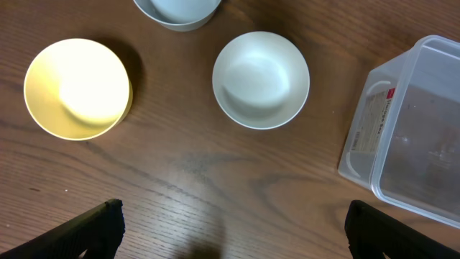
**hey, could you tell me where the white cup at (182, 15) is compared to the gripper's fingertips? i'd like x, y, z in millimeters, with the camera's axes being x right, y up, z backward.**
(-67, 195, -230)

